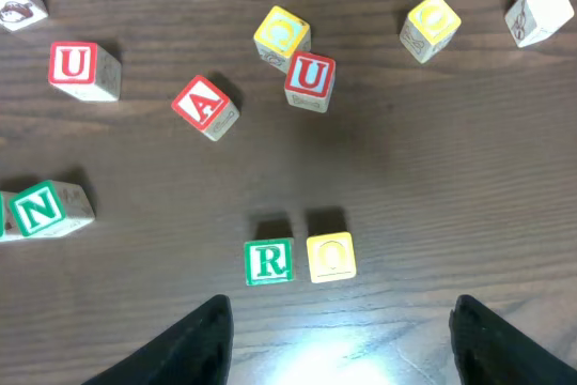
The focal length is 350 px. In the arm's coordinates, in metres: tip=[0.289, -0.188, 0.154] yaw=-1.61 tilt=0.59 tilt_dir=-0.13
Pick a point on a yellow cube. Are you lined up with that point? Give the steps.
Yellow cube: pixel (330, 247)
Going straight down, the gripper lands at: (323, 271)
Gap right in the image: about 0.004 m
Gap up in the image: about 0.016 m
Image right, in the arm's axes = (cos(yaw), sin(yaw)) = (cos(-1.61), sin(-1.61)) = (-0.039, -0.999)
Image up, in the arm's axes = (-sin(yaw), cos(yaw)) = (0.999, -0.039)
Move = gap right * image right + gap up * image up = 0.004 * (-0.039, -0.999) + 0.016 * (0.999, -0.039) = (0.016, -0.005) m
Goal = tip + move = (0.289, -0.188) + (0.016, -0.005) = (0.305, -0.193) m
Length of the move = sqrt(0.016^2 + (-0.005)^2) = 0.017 m
Lined up (within 0.02 m)? 0.017 < 0.02, so yes
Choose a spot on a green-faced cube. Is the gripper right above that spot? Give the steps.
Green-faced cube: pixel (266, 252)
Going straight down, the gripper lands at: (323, 271)
Gap right in the image: about -0.036 m
Gap up in the image: about 0.012 m
Image right, in the arm's axes = (cos(yaw), sin(yaw)) = (cos(-1.61), sin(-1.61)) = (-0.039, -0.999)
Image up, in the arm's axes = (-sin(yaw), cos(yaw)) = (0.999, -0.039)
Move = gap right * image right + gap up * image up = -0.036 * (-0.039, -0.999) + 0.012 * (0.999, -0.039) = (0.013, 0.035) m
Goal = tip + move = (0.289, -0.188) + (0.013, 0.035) = (0.302, -0.153) m
Length of the move = sqrt(0.013^2 + 0.035^2) = 0.037 m
Lined up (within 0.02 m)? 0.037 >= 0.02, so no
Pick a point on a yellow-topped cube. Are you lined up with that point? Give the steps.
Yellow-topped cube: pixel (433, 21)
Going straight down, the gripper lands at: (323, 271)
Gap right in the image: about 0.075 m
Gap up in the image: about 0.176 m
Image right, in the arm's axes = (cos(yaw), sin(yaw)) = (cos(-1.61), sin(-1.61)) = (-0.039, -0.999)
Image up, in the arm's axes = (-sin(yaw), cos(yaw)) = (0.999, -0.039)
Move = gap right * image right + gap up * image up = 0.075 * (-0.039, -0.999) + 0.176 * (0.999, -0.039) = (0.173, -0.082) m
Goal = tip + move = (0.289, -0.188) + (0.173, -0.082) = (0.462, -0.270) m
Length of the move = sqrt(0.173^2 + (-0.082)^2) = 0.191 m
Lined up (within 0.02 m)? 0.191 >= 0.02, so no
